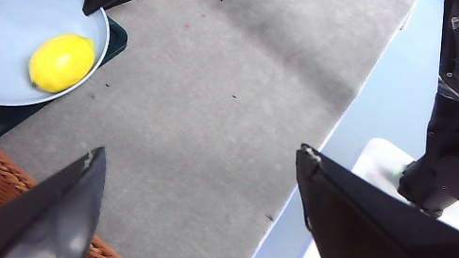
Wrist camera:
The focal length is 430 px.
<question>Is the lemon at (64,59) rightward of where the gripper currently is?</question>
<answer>no</answer>
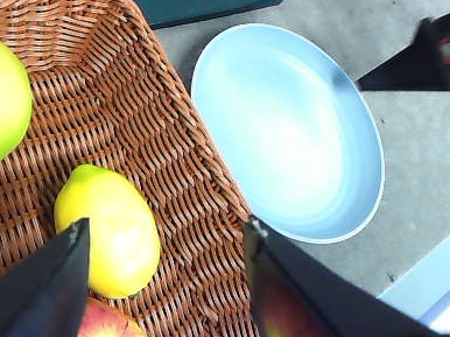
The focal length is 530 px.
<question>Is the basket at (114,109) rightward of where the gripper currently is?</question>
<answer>no</answer>
